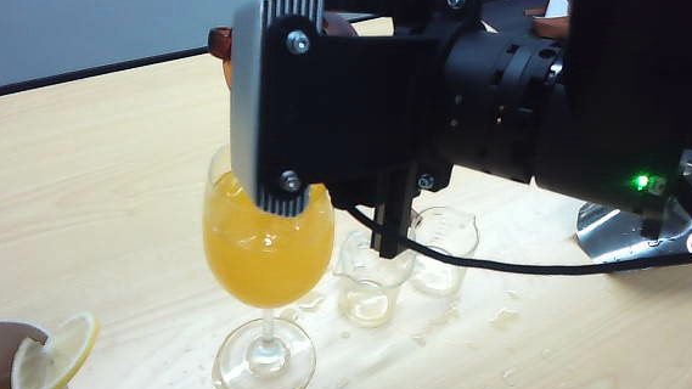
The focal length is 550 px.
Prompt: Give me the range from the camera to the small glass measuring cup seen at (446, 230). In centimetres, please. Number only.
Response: 55.5

